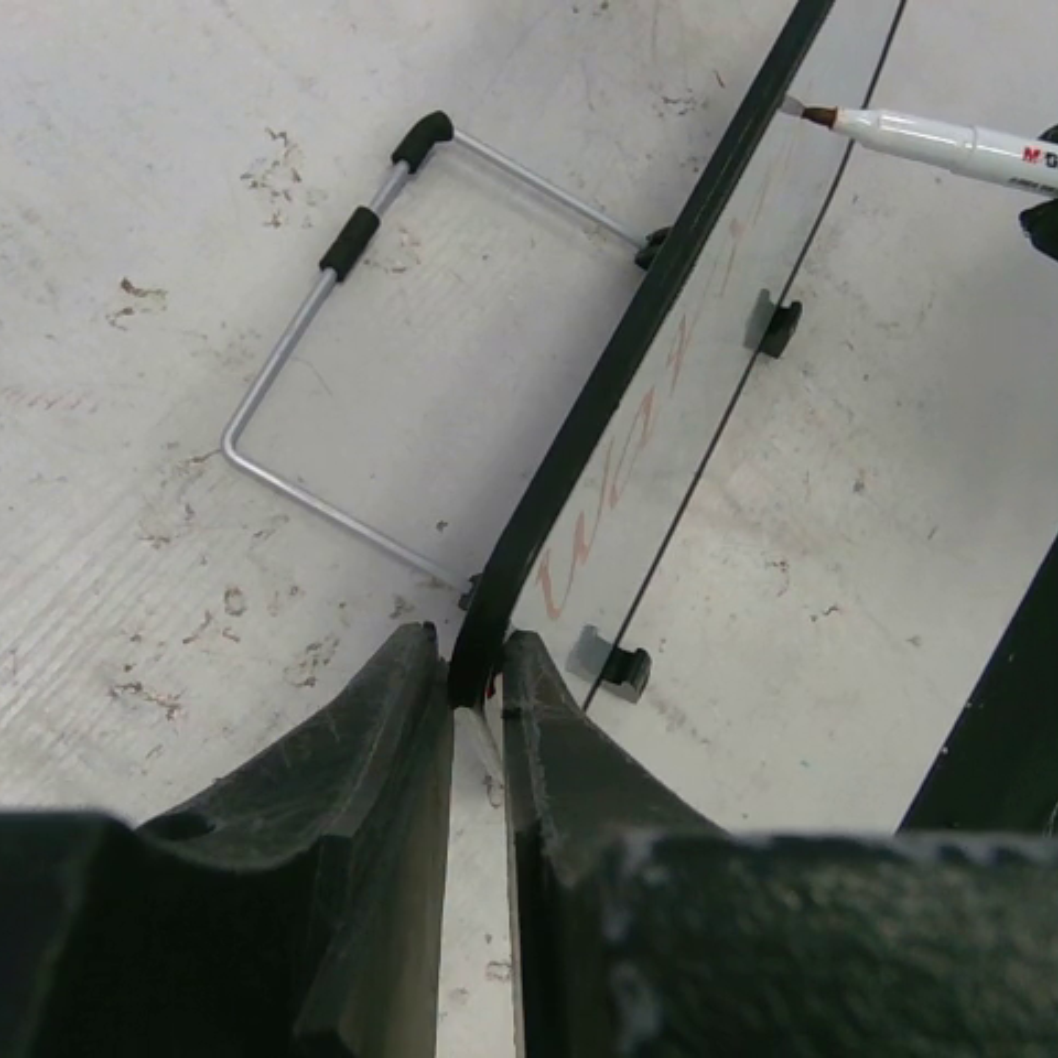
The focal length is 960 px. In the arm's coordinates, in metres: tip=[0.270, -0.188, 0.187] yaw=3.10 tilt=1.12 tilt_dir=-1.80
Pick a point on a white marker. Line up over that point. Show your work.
White marker: pixel (1006, 159)
Going straight down, the gripper lands at: (299, 691)
Error right in the image ≈ 0.112 m
Error up in the image ≈ 0.106 m
Image right, in the arm's axes = (cos(yaw), sin(yaw)) = (cos(3.10), sin(3.10)) = (-0.999, 0.042)
Image up, in the arm's axes = (-sin(yaw), cos(yaw)) = (-0.042, -0.999)
Move = error right × image right + error up × image up = 0.112 × (-0.999, 0.042) + 0.106 × (-0.042, -0.999) = (-0.116, -0.101) m
New position = tip + move = (0.270, -0.188) + (-0.116, -0.101) = (0.154, -0.289) m
Length of the move = √((-0.116)² + (-0.101)²) = 0.154 m
Lined up to begin with (within 0.02 m)? 0.154 ≥ 0.02, so no
